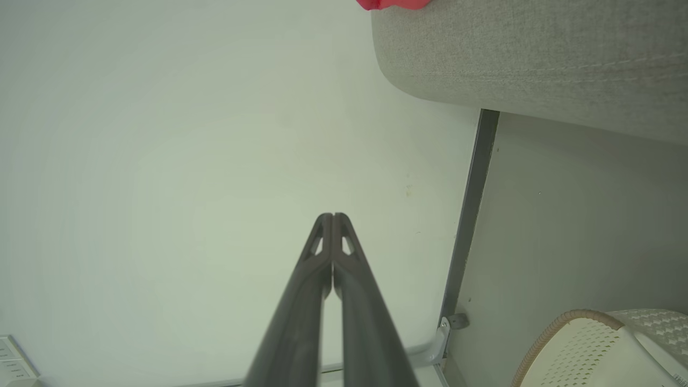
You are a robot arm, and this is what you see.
the spot at (173, 184) distance from viewpoint: 0.569 m
less depth (the spot at (560, 78) vs the spot at (489, 349)): The spot at (560, 78)
the spot at (180, 165) to the spot at (619, 44) depth separation: 0.441 m
real distance the spot at (619, 44) to the spot at (180, 165): 0.656 m
spatial distance the spot at (146, 274) to the spot at (489, 349): 0.958 m
the spot at (146, 274) depth (from camera): 0.650 m
real distance the spot at (615, 167) to the spot at (173, 184): 0.824 m
depth to the spot at (615, 167): 0.394 m
